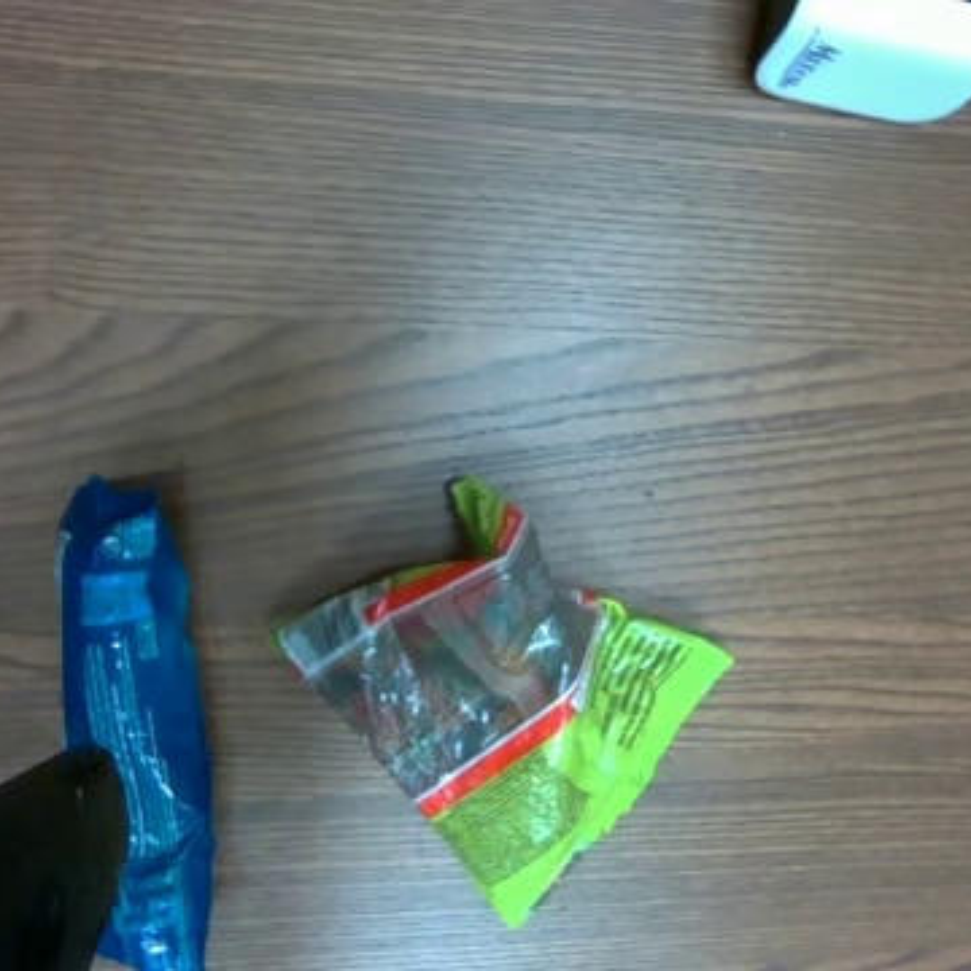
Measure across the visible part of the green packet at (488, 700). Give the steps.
True span ≈ 10.9 cm
Edge pixels: (394, 778), (610, 600)
Apparent span = √((610 - 394)² + (778 - 600)²) = 280 px
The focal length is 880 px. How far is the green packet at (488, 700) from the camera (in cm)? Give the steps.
Distance from the camera = focal length × true span / apparent span = 880 × 10.9 / 280 = 34.3 cm
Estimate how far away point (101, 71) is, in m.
0.322
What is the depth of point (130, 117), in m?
0.325
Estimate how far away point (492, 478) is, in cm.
36.2
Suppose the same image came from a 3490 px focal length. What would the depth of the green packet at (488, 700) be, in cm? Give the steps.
Distance from the camera = focal length × true span / apparent span = 3490 × 10.9 / 280 = 135.9 cm
